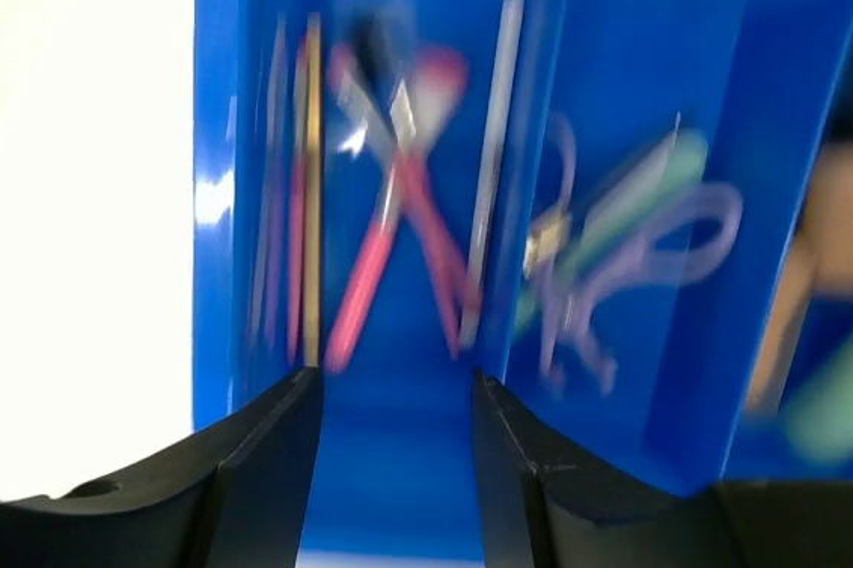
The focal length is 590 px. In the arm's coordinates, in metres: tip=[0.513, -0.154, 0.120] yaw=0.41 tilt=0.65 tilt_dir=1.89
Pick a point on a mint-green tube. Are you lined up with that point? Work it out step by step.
Mint-green tube: at (843, 410)
Spot straight below the gripper: (386, 303)
Offset right in the image ≈ 0.174 m
Offset up in the image ≈ -0.034 m
Image right, in the arm's axes = (cos(yaw), sin(yaw)) = (cos(0.41), sin(0.41)) = (0.917, 0.399)
Image up, in the arm's axes = (-sin(yaw), cos(yaw)) = (-0.399, 0.917)
Move = offset right × image right + offset up × image up = 0.174 × (0.917, 0.399) + (-0.034) × (-0.399, 0.917) = (0.173, 0.038) m
Goal = tip + move = (0.513, -0.154) + (0.173, 0.038) = (0.686, -0.116) m
Distance to move = √(0.173² + 0.038²) = 0.177 m
Lined up (within 0.02 m)? 0.177 ≥ 0.02, so no
